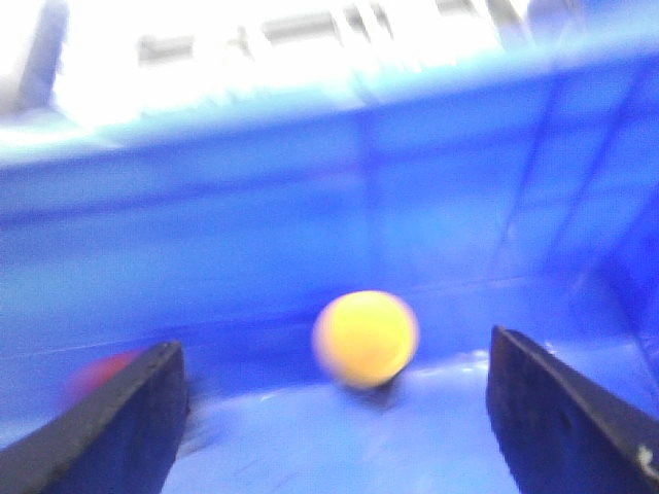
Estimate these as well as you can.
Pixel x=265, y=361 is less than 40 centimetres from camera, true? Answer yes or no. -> yes
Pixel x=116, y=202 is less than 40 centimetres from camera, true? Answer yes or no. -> yes
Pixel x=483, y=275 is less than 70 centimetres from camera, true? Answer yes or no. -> yes
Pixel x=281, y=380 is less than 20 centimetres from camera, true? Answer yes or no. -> no
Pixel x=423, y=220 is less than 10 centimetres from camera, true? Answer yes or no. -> no
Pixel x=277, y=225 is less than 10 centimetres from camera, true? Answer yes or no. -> no
